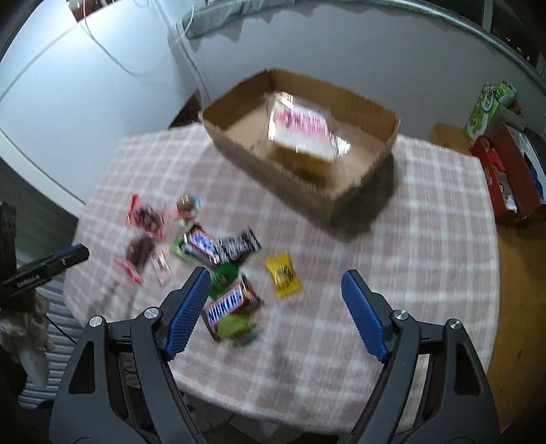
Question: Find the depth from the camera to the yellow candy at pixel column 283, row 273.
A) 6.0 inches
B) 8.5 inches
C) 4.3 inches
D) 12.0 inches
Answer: B

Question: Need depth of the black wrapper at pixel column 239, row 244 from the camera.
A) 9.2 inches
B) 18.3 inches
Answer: A

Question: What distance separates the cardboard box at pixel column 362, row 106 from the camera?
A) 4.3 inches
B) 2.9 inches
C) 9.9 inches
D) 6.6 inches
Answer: C

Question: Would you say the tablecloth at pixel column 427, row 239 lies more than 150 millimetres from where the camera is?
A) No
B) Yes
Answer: B

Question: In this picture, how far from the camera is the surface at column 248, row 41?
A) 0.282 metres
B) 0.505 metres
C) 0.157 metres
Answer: B

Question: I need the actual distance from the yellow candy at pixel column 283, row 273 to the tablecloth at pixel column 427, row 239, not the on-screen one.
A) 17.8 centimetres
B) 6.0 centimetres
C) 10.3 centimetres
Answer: A

